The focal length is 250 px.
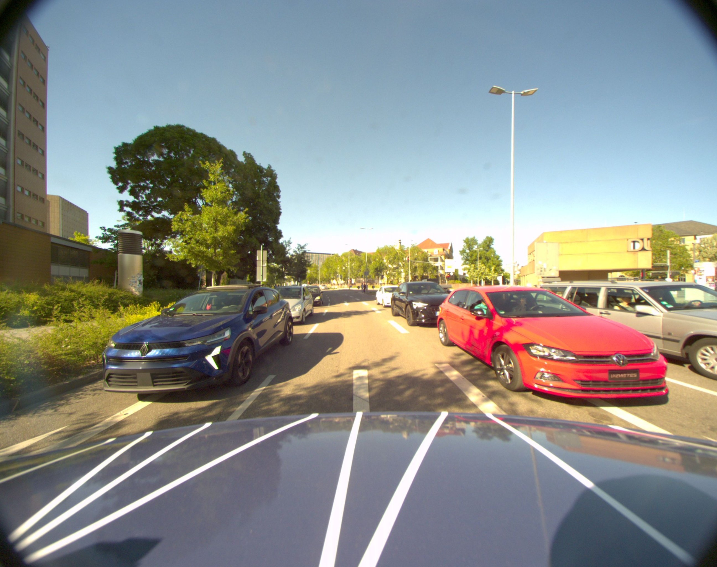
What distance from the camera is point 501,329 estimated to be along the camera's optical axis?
369 centimetres

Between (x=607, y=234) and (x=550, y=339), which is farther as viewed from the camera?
(x=607, y=234)

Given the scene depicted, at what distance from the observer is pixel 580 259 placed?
94.6 feet

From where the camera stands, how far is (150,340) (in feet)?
11.1

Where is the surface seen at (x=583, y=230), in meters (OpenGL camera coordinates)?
(25.45, 6.39, -28.69)

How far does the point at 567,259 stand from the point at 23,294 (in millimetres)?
41921

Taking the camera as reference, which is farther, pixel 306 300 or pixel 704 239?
pixel 704 239

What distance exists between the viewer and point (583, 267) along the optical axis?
28713mm

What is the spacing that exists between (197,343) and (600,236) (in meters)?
38.5

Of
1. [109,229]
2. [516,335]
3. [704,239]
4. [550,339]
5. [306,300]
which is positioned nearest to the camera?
[550,339]

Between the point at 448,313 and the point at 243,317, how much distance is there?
4.46m

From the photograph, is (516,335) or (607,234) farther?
(607,234)

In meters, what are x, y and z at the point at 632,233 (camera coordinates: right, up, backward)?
(29.07, 5.60, -26.86)

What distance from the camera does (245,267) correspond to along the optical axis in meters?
31.8

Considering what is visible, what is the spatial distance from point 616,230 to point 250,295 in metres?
38.0

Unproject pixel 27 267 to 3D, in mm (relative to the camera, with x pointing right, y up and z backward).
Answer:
(-20666, 1162, -15652)

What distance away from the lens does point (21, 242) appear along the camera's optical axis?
1521 centimetres

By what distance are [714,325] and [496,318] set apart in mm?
2869

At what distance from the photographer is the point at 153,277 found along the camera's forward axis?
29.0 metres

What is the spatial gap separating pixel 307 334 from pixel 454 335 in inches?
208

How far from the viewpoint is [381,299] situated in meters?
17.1

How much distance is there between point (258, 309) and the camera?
6248 millimetres

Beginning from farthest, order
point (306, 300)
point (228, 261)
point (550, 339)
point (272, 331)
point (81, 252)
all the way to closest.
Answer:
1. point (81, 252)
2. point (306, 300)
3. point (228, 261)
4. point (272, 331)
5. point (550, 339)
